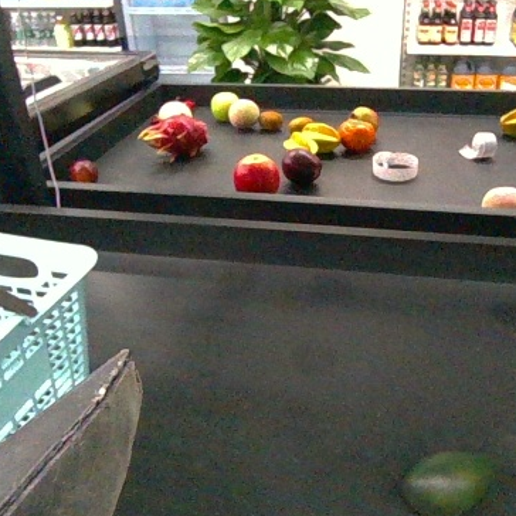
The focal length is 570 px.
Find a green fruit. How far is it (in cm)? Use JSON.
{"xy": [448, 484], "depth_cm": 53.3}
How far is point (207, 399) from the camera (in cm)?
68.1
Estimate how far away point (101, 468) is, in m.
0.08
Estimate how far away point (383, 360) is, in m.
0.73
